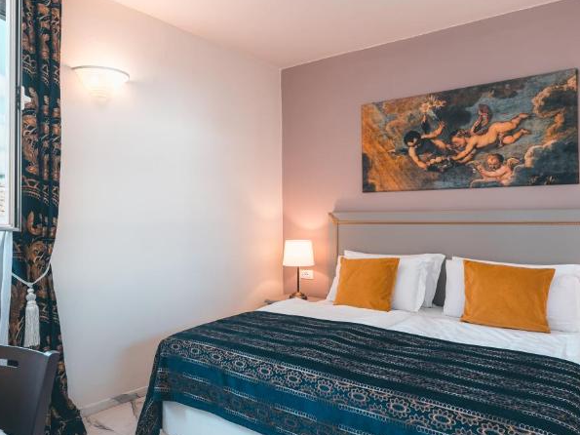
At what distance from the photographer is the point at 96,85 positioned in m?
2.86

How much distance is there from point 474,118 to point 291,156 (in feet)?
5.28

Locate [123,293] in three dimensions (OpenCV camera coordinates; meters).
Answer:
(-1.12, 0.51, 3.13)

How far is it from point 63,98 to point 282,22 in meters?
1.67

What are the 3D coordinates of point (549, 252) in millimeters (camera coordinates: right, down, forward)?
(1694, 226, 3390)

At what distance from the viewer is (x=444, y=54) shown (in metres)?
3.80

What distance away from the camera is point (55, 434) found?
2.49 metres

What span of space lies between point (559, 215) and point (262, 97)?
8.26 ft

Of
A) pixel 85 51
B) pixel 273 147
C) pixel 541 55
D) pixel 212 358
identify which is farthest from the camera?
pixel 273 147

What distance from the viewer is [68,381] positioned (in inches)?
110

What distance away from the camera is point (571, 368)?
225 cm

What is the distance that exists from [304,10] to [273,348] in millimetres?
2306

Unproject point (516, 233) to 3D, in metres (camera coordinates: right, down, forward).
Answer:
(1.53, 0.11, 3.49)

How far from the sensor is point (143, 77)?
3.27 m

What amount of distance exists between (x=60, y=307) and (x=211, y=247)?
1329 millimetres

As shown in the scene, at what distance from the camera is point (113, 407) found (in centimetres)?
305

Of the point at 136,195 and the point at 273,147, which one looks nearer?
the point at 136,195

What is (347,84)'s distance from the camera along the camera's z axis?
4249 millimetres

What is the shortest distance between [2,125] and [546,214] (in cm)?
332

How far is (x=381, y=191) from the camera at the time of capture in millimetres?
4069

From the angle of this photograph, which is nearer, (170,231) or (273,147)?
(170,231)

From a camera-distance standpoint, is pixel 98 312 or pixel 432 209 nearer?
pixel 98 312

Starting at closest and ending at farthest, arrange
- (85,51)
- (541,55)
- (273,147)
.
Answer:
(85,51)
(541,55)
(273,147)
